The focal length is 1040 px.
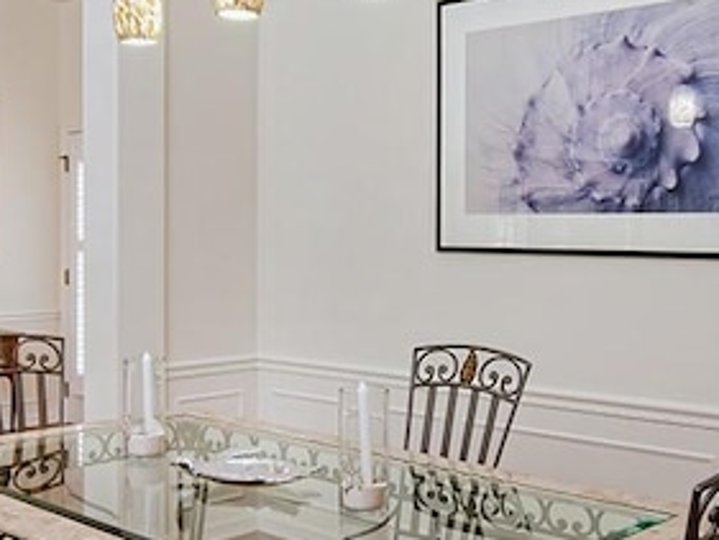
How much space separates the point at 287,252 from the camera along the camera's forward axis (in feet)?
15.4

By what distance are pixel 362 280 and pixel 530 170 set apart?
0.96 metres

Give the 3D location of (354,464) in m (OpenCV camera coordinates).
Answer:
(-0.01, 0.44, 2.35)

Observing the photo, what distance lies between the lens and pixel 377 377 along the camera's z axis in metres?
4.32

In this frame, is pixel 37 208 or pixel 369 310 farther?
pixel 37 208

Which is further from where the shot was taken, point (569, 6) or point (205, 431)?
point (569, 6)

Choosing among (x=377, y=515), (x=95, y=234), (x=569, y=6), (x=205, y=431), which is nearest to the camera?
(x=377, y=515)

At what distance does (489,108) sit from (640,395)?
3.90 ft

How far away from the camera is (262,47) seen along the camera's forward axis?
15.7 feet

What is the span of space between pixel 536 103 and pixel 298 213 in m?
1.32

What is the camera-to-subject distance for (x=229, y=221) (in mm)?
4697

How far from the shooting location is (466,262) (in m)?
4.01

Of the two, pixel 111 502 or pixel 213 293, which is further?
pixel 213 293

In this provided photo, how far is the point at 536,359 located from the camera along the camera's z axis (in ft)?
12.5

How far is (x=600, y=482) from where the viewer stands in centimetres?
362

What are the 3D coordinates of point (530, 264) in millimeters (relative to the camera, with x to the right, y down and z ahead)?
(629, -19, 3811)

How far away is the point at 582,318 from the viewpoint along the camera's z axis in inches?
145

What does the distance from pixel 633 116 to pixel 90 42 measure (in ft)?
7.46

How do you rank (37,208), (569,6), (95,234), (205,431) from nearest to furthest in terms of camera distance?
(205,431), (569,6), (95,234), (37,208)

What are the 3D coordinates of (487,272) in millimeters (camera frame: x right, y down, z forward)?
(485, 9, 3942)

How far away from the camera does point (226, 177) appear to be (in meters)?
4.68

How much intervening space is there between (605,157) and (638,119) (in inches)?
6.8

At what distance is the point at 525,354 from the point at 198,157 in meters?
1.71
